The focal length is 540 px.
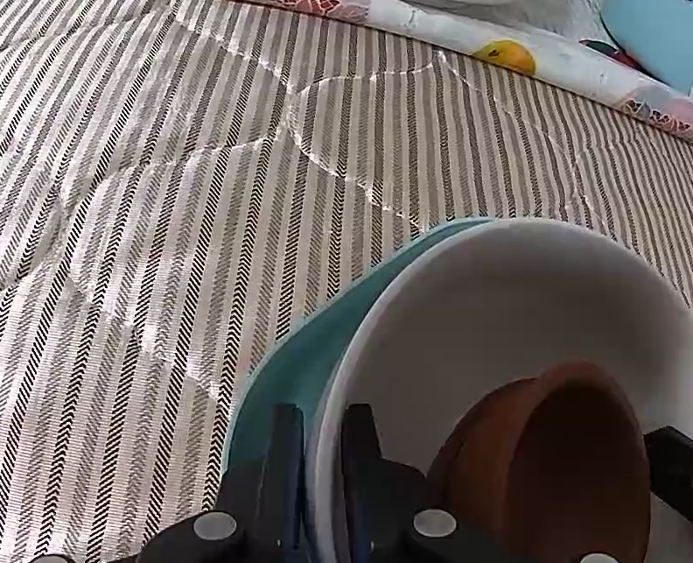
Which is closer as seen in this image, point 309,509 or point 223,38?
point 309,509

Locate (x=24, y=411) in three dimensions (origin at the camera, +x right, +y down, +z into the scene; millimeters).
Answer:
(-98, 40, 141)

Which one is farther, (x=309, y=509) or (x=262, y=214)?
(x=262, y=214)

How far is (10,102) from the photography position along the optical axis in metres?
0.19

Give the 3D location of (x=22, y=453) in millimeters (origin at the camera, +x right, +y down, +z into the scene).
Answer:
(-97, 52, 134)

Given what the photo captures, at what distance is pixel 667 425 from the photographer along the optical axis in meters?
0.13

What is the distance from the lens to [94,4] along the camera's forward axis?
23.3 centimetres

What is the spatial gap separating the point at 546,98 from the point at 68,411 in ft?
0.95

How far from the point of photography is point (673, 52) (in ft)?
1.04

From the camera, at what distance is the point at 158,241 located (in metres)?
0.18

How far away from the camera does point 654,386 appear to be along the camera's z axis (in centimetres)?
13.5

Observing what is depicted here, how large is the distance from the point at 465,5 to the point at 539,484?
0.849 ft

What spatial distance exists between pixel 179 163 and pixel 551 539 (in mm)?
182

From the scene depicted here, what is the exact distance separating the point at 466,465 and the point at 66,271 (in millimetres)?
143

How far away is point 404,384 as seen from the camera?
0.12 m

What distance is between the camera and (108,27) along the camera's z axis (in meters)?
0.23
